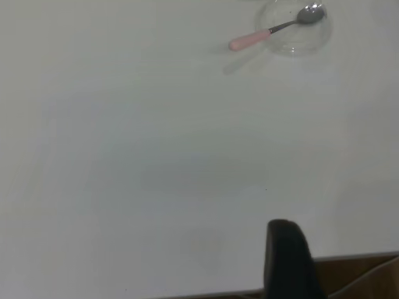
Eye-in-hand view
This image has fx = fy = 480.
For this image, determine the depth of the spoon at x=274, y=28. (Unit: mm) It's about 575 millimetres away.
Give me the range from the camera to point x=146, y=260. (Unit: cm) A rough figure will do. Somewhere near 47 centimetres.
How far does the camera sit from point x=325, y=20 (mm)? Depth: 579 millimetres.
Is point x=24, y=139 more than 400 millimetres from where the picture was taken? Yes
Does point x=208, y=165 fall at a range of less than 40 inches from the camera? Yes
